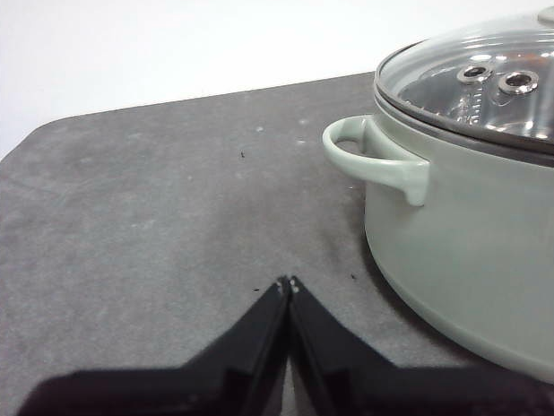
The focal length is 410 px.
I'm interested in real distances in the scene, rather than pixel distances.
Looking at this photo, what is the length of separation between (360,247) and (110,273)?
0.209 metres

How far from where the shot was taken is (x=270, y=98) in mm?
687

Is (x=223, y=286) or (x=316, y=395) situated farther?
(x=223, y=286)

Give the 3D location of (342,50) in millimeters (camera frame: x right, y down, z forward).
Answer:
(118, -282, 729)

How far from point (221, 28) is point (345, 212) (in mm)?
465

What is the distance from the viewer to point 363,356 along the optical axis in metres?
0.082

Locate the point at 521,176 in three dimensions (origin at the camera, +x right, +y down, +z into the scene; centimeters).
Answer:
(9.6, -1.3, 15.9)

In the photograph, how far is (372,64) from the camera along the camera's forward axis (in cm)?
74.8

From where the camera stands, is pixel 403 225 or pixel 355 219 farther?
pixel 355 219

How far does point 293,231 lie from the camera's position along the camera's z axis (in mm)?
361

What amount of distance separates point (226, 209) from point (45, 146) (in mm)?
385

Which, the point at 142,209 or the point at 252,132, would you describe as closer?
the point at 142,209

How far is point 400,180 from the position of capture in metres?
0.196

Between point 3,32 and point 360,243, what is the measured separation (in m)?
0.681

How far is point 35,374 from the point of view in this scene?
26.9cm

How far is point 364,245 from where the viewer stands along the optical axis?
0.332 metres

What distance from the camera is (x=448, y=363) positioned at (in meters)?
0.235
